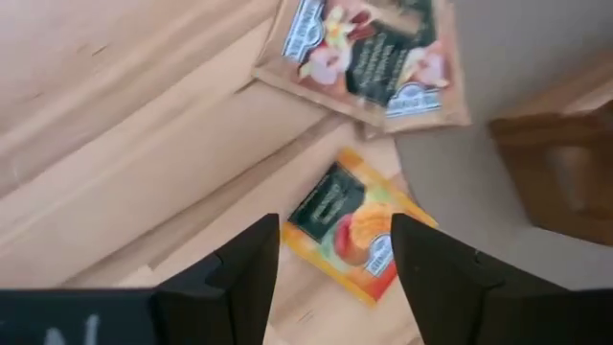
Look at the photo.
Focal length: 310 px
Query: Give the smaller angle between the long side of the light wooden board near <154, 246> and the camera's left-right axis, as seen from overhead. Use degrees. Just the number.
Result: 32
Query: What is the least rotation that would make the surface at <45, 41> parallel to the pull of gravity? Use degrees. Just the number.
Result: 89
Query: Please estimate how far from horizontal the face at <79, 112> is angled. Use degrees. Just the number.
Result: 1
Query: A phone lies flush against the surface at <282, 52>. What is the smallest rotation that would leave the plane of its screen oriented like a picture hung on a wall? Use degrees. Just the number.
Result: 81
